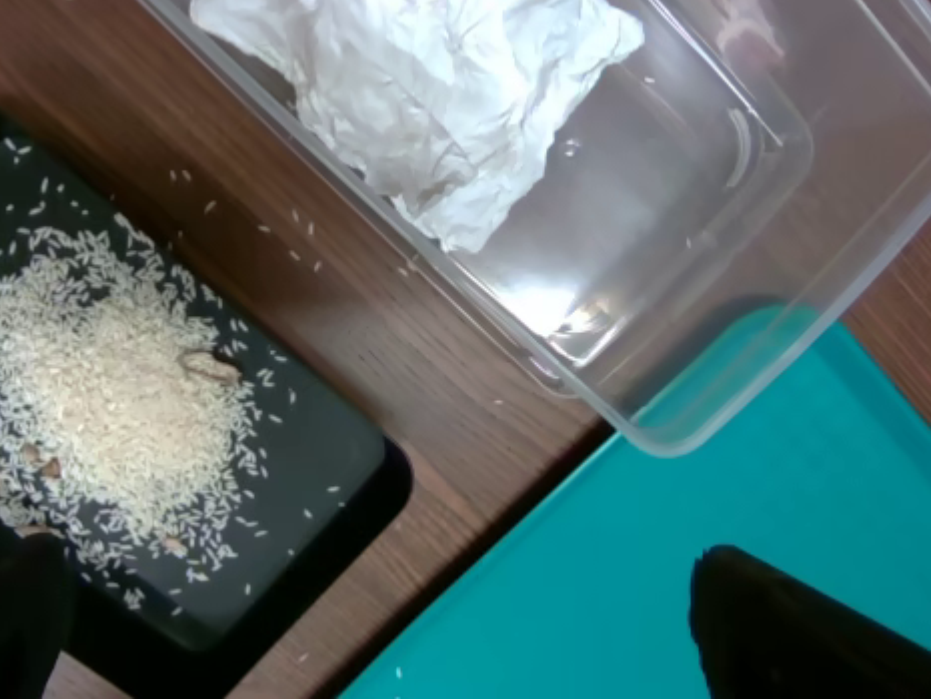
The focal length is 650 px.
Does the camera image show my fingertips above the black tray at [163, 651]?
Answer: Yep.
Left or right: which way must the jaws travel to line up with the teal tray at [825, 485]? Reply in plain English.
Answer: To reach the teal tray at [825, 485], the hand has to go right.
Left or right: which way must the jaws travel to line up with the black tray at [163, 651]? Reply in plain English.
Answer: To reach the black tray at [163, 651], the hand has to go left.
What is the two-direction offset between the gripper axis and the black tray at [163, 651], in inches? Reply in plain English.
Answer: The alignment correction needed for the black tray at [163, 651] in the tool frame is 4.9 inches to the left and 9.6 inches down.
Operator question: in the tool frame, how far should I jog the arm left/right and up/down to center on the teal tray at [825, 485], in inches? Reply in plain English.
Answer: Aligning the claw with the teal tray at [825, 485] in the end effector's frame takes 10.2 inches to the right and 6.7 inches down.
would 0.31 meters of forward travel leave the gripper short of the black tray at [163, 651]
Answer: nope
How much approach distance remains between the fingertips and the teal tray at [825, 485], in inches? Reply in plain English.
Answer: Depth-wise, along the approach, the teal tray at [825, 485] lies in front of the fingers by 9.1 inches.
